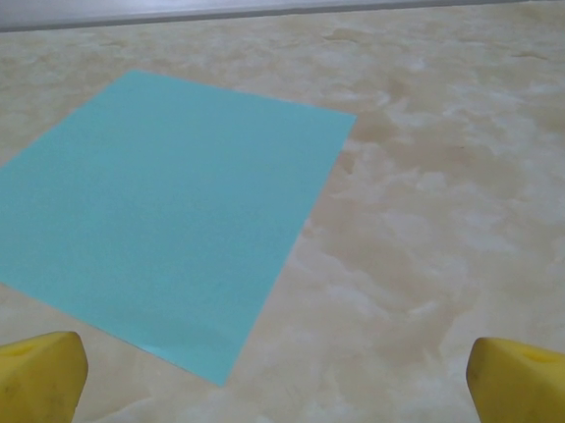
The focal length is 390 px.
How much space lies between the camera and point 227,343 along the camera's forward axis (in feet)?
0.532

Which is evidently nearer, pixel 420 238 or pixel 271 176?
pixel 420 238

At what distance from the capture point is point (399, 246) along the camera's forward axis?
0.196 meters

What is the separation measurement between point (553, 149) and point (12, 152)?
1.153 feet

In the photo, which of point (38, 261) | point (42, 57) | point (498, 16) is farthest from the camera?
point (498, 16)

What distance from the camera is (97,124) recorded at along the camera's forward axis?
27.2 cm

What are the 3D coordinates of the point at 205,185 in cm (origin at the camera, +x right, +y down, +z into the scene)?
(-4.5, -1.6, 22.8)

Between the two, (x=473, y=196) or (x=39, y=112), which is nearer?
(x=473, y=196)

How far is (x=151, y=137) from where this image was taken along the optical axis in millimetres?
260

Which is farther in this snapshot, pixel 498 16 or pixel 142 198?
pixel 498 16

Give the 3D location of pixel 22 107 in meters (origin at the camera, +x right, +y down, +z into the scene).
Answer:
(-0.200, -0.080, 0.290)

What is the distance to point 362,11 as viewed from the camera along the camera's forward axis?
39.7 cm

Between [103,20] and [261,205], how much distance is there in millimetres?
323

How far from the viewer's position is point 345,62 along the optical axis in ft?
1.066

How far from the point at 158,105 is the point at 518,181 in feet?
0.806

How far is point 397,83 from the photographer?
30.1cm

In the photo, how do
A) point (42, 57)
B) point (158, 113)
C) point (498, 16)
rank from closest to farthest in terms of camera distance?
point (158, 113)
point (42, 57)
point (498, 16)

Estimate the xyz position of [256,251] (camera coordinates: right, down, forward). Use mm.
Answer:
(-13, 20, 194)

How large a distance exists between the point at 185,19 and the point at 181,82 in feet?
0.441

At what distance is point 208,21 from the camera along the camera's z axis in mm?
390

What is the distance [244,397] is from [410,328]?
0.075 metres

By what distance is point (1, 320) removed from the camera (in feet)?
0.558

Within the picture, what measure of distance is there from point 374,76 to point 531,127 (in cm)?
11.7
